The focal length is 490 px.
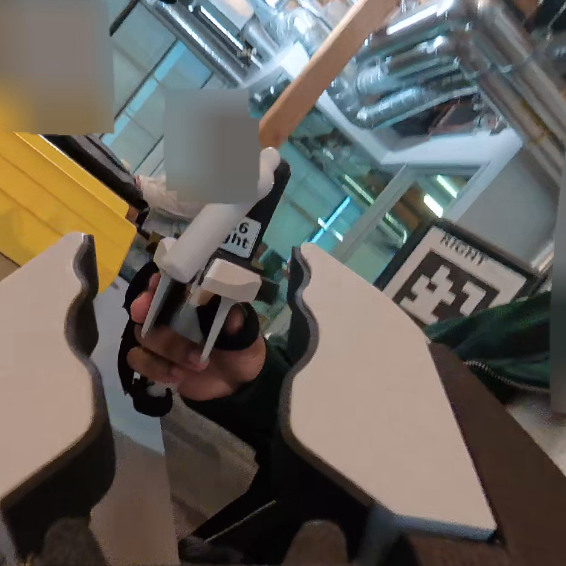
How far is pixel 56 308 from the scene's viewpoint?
9.2 cm

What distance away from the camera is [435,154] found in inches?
162.52

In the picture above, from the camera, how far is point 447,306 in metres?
1.04

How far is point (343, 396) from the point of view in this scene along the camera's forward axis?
8.2cm

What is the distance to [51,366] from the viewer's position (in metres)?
0.08

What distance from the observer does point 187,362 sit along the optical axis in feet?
1.02

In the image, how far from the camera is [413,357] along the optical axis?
0.302ft

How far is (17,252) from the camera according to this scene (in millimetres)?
434
